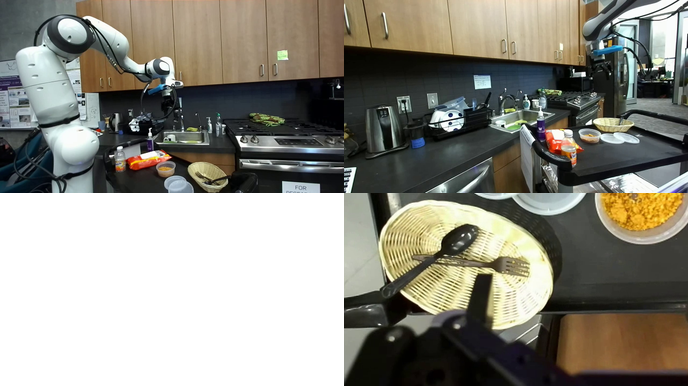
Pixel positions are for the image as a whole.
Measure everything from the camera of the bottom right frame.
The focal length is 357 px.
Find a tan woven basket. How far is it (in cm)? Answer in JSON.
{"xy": [527, 289], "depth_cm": 50.6}
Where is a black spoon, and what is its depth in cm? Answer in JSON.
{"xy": [457, 240], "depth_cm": 50.8}
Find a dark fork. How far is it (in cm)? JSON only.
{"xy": [509, 266], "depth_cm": 51.2}
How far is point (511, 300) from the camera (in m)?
0.51
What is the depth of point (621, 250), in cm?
49.0
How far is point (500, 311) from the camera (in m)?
0.51
